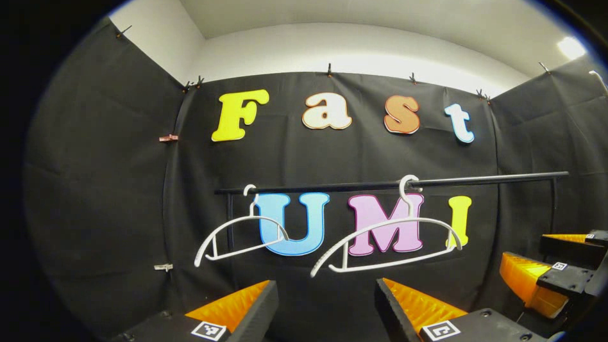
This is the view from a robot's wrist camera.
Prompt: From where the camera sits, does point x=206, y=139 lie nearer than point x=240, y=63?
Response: Yes

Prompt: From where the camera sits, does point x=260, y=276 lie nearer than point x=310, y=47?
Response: Yes

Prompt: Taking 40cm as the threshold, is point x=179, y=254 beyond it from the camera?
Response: Yes

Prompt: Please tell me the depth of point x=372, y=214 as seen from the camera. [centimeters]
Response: 80.1cm

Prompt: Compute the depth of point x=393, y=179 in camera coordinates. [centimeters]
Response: 86.3cm

